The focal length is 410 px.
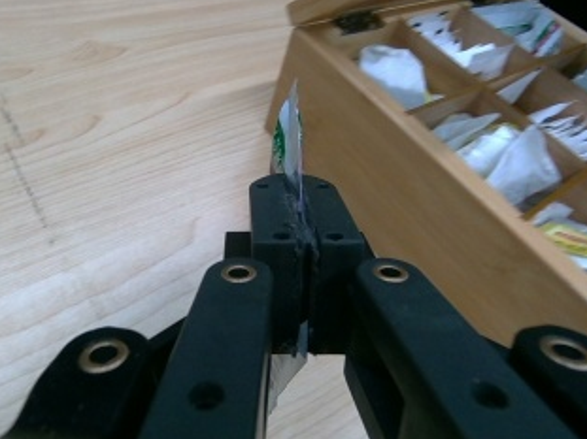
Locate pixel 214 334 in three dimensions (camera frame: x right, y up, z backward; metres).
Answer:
(-0.012, -0.018, -0.062)

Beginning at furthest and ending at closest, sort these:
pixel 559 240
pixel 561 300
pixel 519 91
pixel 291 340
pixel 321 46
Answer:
pixel 519 91 → pixel 321 46 → pixel 559 240 → pixel 561 300 → pixel 291 340

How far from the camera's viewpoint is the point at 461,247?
194 millimetres

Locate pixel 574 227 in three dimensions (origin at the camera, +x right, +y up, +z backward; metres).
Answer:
(0.138, -0.004, -0.212)

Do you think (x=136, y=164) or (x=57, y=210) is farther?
(x=136, y=164)

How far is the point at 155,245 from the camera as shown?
0.206m

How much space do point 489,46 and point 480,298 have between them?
0.186 metres

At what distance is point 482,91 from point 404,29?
63 millimetres

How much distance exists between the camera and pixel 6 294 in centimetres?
17.1

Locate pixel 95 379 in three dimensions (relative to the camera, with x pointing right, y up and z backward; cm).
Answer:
(-2.7, -2.2, -5.4)

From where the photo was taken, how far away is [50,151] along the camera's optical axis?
221mm

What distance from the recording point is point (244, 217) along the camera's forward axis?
23.1cm

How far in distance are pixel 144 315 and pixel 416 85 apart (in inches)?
7.64

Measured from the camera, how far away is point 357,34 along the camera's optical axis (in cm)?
24.3

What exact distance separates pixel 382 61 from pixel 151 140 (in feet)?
0.481

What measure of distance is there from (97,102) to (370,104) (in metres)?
0.171

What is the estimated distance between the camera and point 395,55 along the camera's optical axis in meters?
0.251

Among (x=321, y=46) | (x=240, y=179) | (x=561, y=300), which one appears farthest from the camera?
(x=240, y=179)

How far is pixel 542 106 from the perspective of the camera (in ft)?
0.915

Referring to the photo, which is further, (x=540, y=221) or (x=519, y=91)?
(x=519, y=91)

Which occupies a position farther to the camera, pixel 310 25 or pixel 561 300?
pixel 310 25

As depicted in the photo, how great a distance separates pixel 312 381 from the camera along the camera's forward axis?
0.188 m

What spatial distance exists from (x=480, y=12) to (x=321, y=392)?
280 millimetres
